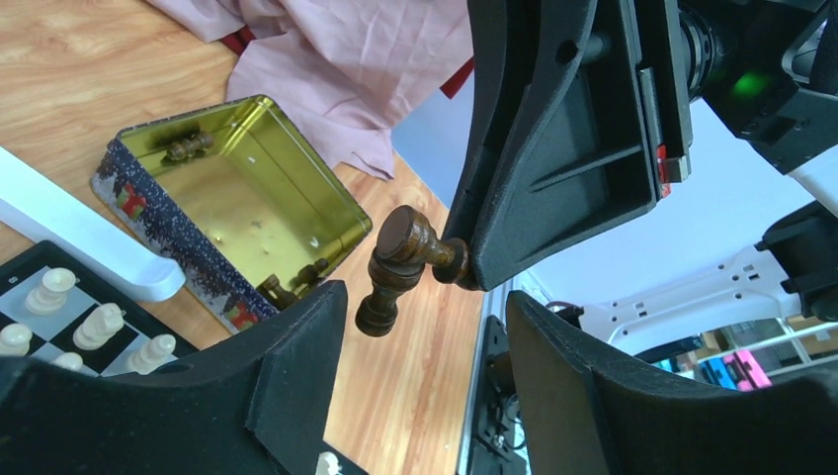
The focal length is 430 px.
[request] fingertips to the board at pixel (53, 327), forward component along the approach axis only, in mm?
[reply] Looks like 30 mm.
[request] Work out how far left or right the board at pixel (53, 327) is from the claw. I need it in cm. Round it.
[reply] Roughly 21 cm to the left for the board at pixel (53, 327).
